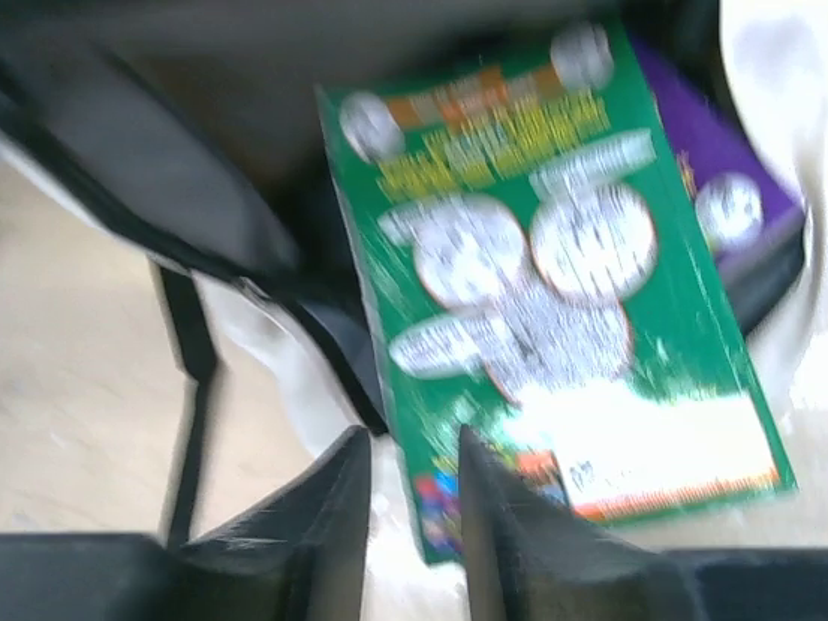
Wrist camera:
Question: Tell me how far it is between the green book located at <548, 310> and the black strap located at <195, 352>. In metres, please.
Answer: Roughly 0.260 metres.

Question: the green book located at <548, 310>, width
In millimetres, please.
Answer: Roughly 128 millimetres.

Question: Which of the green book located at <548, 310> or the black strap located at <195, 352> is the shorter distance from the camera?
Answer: The green book.

